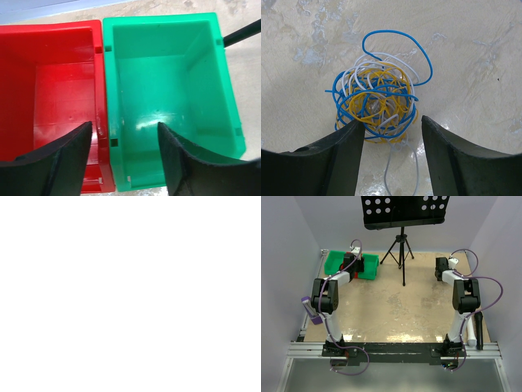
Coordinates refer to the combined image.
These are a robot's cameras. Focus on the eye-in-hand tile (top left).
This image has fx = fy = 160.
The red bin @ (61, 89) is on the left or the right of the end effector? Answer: With respect to the fingers, the red bin @ (61, 89) is located on the left.
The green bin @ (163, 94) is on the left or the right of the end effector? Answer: With respect to the fingers, the green bin @ (163, 94) is located on the right.
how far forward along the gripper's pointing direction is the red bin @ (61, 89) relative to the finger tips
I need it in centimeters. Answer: In the gripper's forward direction, the gap from the tips to the red bin @ (61, 89) measures 8.0 cm.
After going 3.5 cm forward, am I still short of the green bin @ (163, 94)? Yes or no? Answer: Yes.
